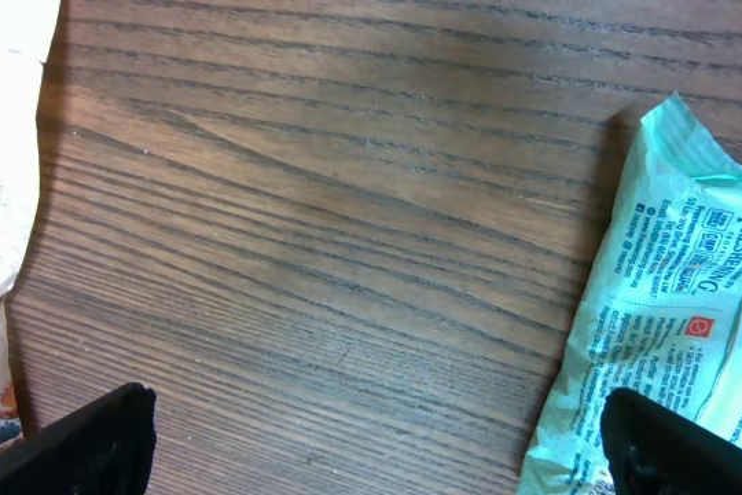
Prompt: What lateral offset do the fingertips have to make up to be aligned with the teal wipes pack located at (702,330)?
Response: 72 millimeters right

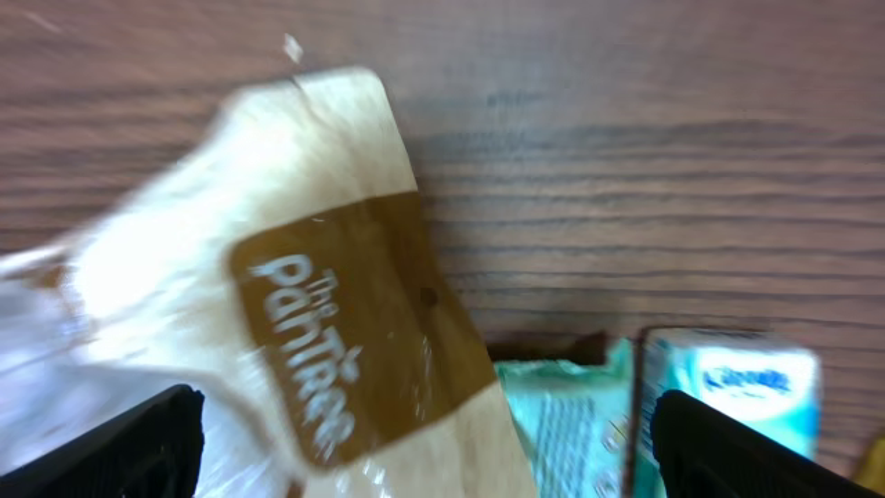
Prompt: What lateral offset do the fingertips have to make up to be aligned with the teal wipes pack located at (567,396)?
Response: 42 millimeters right

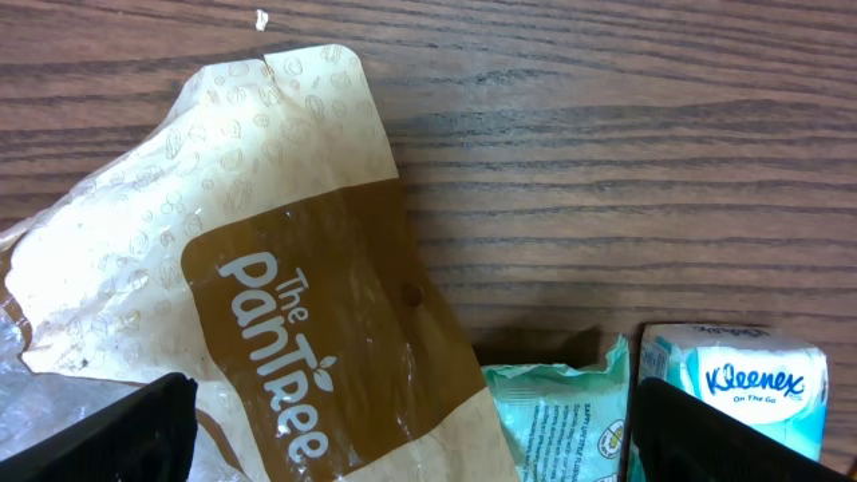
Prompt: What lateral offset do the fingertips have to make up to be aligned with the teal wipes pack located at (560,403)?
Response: 41 millimeters right

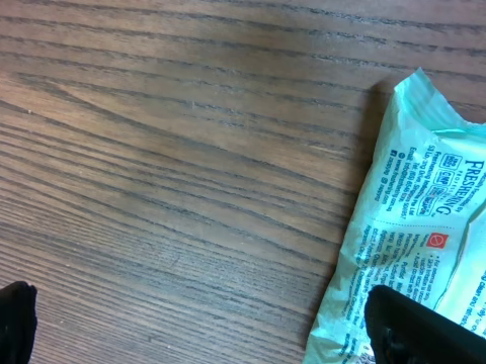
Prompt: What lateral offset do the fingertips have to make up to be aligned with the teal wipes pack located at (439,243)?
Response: 71 millimeters right

